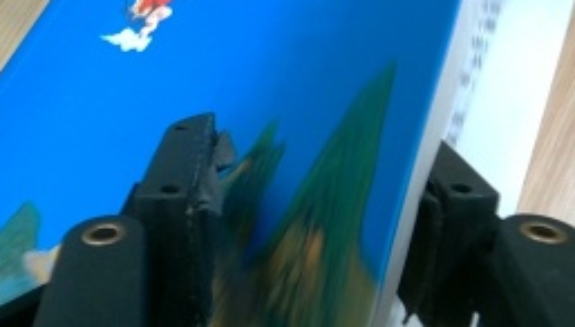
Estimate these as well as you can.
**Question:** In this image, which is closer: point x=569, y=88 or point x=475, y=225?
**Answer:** point x=475, y=225

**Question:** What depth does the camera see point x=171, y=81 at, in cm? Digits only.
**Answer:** 14.8

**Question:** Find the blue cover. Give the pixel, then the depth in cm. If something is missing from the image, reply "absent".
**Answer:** x=260, y=34, 14.5 cm

